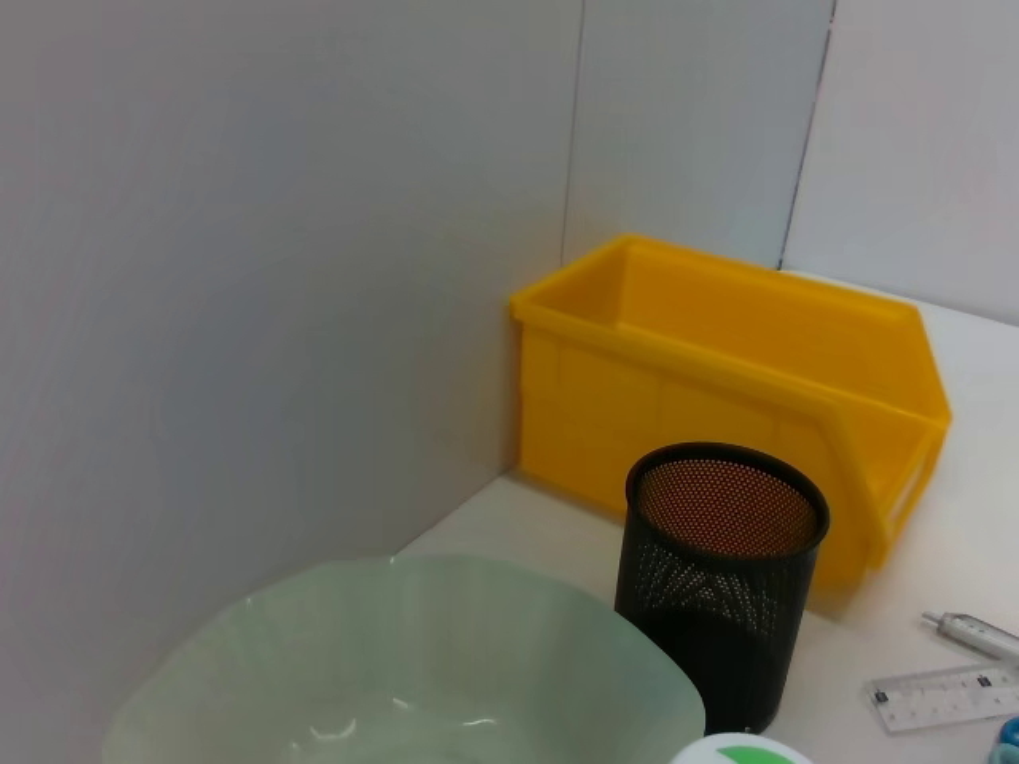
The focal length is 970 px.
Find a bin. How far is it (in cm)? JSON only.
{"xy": [733, 398], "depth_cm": 47.7}
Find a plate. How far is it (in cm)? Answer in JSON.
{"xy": [398, 667], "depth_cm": 42.2}
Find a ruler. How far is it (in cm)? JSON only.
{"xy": [948, 696], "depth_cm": 44.7}
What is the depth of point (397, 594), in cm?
42.5
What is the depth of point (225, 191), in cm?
34.5
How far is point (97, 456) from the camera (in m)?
0.336
